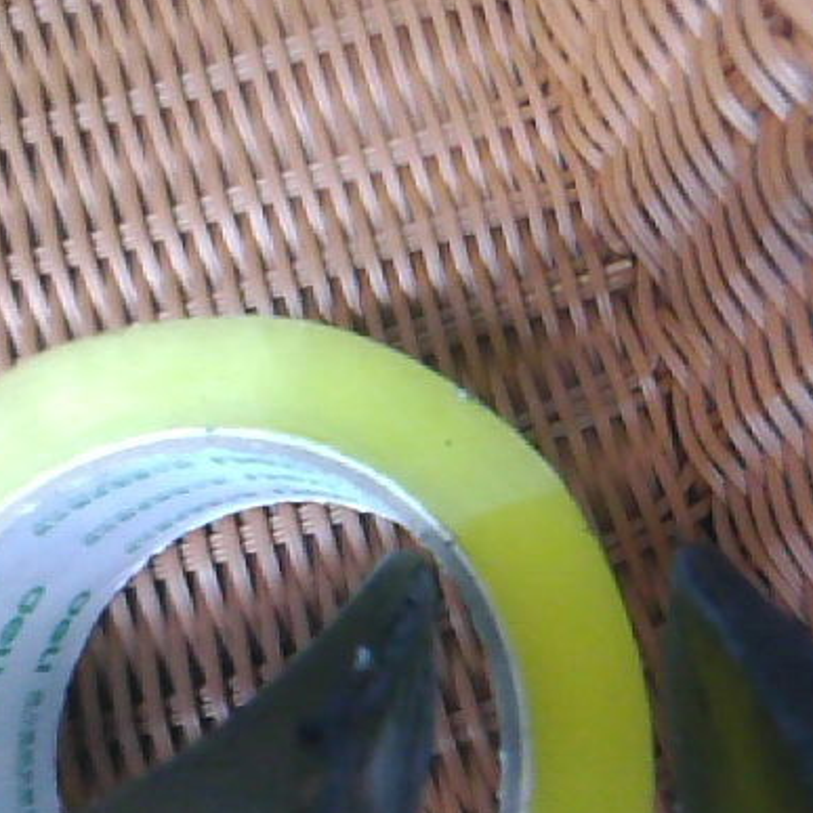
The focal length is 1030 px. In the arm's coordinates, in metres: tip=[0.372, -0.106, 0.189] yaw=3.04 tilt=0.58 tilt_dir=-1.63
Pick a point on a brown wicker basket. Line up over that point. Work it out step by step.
Brown wicker basket: pixel (629, 169)
Spot straight below the gripper: (539, 668)
Error right in the picture ~ 0.014 m
Error up in the picture ~ 0.085 m
Picture right, in the arm's axes = (cos(yaw), sin(yaw)) = (cos(3.04), sin(3.04)) = (-0.995, 0.101)
Picture up, in the arm's axes = (-sin(yaw), cos(yaw)) = (-0.101, -0.995)
Move = error right * picture right + error up * picture up = 0.014 * (-0.995, 0.101) + 0.085 * (-0.101, -0.995) = (-0.023, -0.083) m
New position = tip + move = (0.372, -0.106) + (-0.023, -0.083) = (0.349, -0.189) m
Length of the move = sqrt((-0.023)**2 + (-0.083)**2) = 0.086 m
Lined up before the move (within 0.02 m)? 0.086 >= 0.02, so no
